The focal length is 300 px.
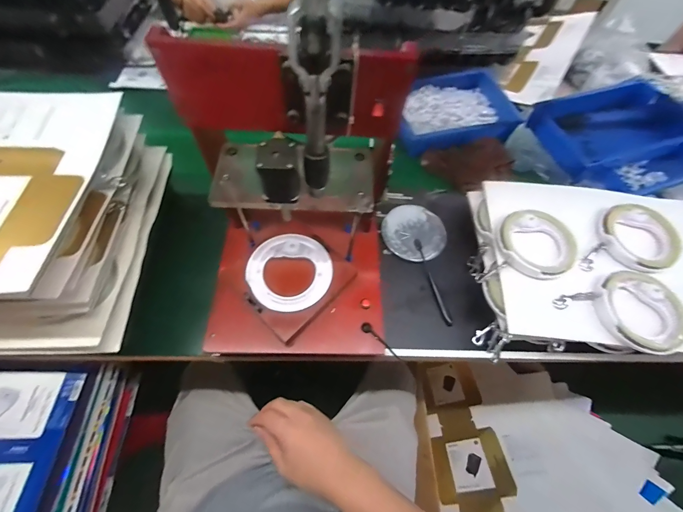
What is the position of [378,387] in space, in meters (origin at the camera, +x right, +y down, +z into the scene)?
(0.095, 0.340, 0.766)

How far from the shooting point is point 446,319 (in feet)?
1.759

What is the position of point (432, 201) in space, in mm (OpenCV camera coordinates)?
(202, -122, 664)

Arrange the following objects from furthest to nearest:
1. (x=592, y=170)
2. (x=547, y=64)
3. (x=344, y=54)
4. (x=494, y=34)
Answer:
(x=547, y=64), (x=494, y=34), (x=592, y=170), (x=344, y=54)

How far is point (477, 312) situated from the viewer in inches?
21.87

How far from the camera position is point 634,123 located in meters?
0.717

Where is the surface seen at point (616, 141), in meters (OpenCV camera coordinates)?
(0.677, -0.282, 0.734)

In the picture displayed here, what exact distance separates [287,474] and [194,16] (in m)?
1.147

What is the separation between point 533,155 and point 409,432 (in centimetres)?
70.4

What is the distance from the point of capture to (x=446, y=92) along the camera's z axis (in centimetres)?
78.5

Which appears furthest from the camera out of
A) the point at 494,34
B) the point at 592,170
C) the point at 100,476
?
the point at 494,34

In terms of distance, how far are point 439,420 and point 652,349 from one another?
2.252 feet

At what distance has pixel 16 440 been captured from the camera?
431 millimetres

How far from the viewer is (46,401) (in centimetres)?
45.7

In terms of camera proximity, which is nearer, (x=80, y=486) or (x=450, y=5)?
(x=80, y=486)

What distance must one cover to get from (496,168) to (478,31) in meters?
0.427

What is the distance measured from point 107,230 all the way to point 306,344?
0.337 m

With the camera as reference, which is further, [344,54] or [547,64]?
[547,64]

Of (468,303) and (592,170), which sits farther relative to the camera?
(592,170)

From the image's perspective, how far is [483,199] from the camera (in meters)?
0.593

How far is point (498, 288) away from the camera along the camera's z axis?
0.495m

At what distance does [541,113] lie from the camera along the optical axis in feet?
2.287

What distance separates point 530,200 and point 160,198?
698mm
